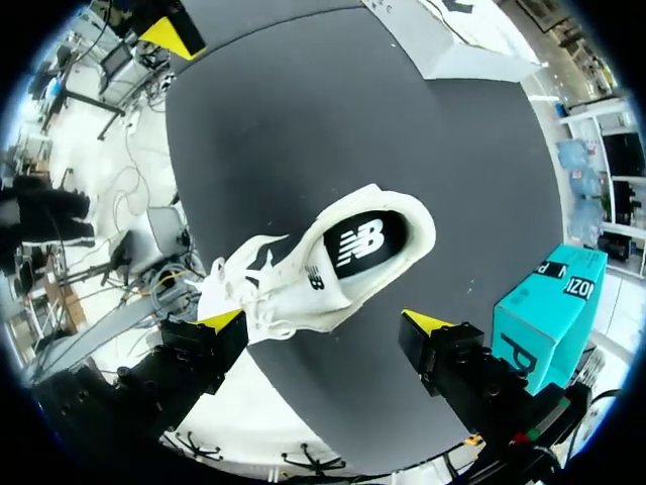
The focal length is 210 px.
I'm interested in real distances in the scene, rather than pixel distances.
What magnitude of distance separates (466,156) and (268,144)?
275mm

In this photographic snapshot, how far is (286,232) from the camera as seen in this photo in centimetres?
25.8

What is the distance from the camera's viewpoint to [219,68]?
225 mm

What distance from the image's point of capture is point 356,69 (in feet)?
0.749

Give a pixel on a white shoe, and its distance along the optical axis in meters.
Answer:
(323, 267), 0.159 meters

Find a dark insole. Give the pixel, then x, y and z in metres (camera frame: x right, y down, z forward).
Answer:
(358, 246), at (0.035, 0.008, 0.217)

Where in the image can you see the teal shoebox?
[545,314]

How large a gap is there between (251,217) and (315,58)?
0.246 metres

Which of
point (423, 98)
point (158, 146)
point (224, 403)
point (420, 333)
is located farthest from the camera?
point (224, 403)

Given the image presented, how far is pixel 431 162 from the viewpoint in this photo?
24.6 centimetres

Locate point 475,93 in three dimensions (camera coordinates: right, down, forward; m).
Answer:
(0.253, -0.242, 0.228)

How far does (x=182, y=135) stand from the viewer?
0.785ft

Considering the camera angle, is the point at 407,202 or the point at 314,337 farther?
the point at 314,337

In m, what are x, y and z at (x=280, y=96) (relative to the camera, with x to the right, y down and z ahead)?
(-0.059, -0.187, 0.234)

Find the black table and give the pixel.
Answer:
[304, 121]

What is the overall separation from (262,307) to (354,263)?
0.101m

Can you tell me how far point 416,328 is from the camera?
0.282 ft

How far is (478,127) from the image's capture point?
237mm

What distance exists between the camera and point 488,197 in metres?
0.251

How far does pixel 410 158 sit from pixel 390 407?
43.0 cm

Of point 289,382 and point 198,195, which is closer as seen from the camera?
point 198,195
